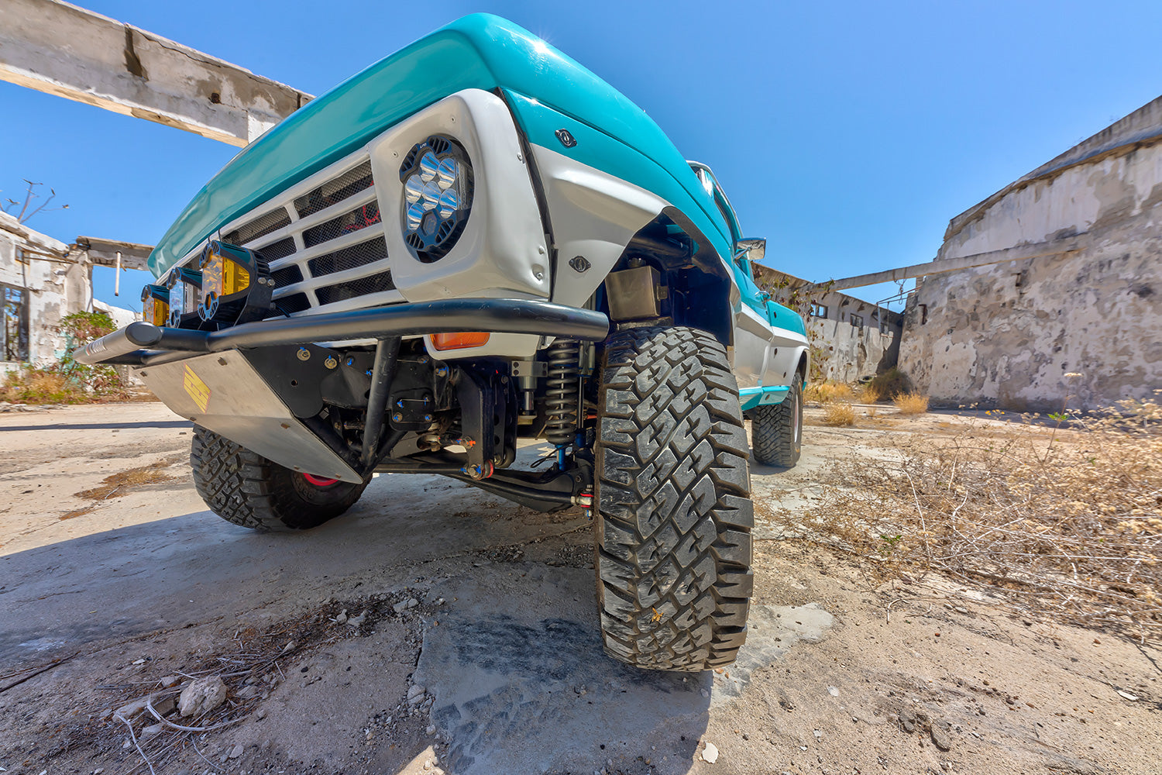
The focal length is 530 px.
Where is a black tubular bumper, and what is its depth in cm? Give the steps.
Position in the image: (352, 327)
Edges: (78, 350), (599, 313)
Apparent size = sqrt((599 - 78)**2 + (350 - 313)**2) = 522 px
True size ~ 110.0 cm
Depth = focal length * true size / apparent size = 530 * 110.0 / 522 = 111.7 cm
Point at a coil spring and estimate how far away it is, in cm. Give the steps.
Position in the image: (562, 391)
Edges: (559, 446), (565, 339)
Apparent size = sqrt((565 - 559)**2 + (446 - 339)**2) = 107 px
True size ~ 32.7 cm
Depth = focal length * true size / apparent size = 530 * 32.7 / 107 = 162.0 cm
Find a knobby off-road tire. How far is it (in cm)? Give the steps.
Position in the image: (672, 502)
Edges: (665, 328), (676, 669)
Apparent size = sqrt((676 - 665)**2 + (669 - 328)**2) = 341 px
True size ~ 81.1 cm
Depth = focal length * true size / apparent size = 530 * 81.1 / 341 = 126.0 cm
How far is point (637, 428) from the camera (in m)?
1.280
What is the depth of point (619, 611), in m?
1.245
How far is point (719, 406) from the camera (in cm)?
134.0
